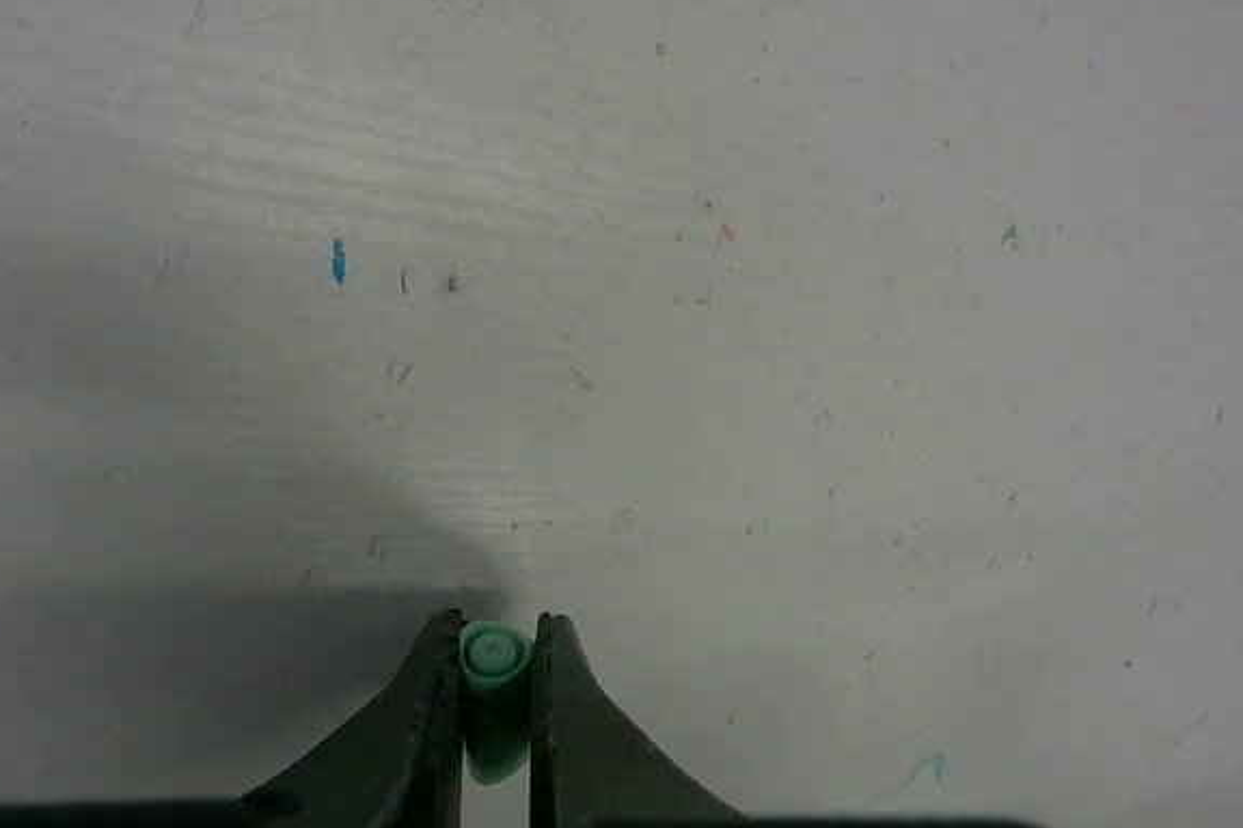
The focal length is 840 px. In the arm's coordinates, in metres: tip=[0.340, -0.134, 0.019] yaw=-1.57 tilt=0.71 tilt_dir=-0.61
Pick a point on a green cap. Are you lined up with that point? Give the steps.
Green cap: at (493, 688)
Going straight down, the gripper lands at: (497, 607)
Offset right in the picture ≈ -0.015 m
Offset up in the picture ≈ 0.004 m
Picture right, in the arm's axes = (cos(yaw), sin(yaw)) = (cos(-1.57), sin(-1.57)) = (0.001, -1.000)
Picture up, in the arm's axes = (-sin(yaw), cos(yaw)) = (1.000, 0.001)
Move = offset right × picture right + offset up × picture up = -0.015 × (0.001, -1.000) + 0.004 × (1.000, 0.001) = (0.004, 0.015) m
Target = tip + move = (0.340, -0.134) + (0.004, 0.015) = (0.344, -0.119) m
Distance to move = √(0.004² + 0.015²) = 0.016 m
Lined up (within 0.02 m)? 0.016 < 0.02, so yes
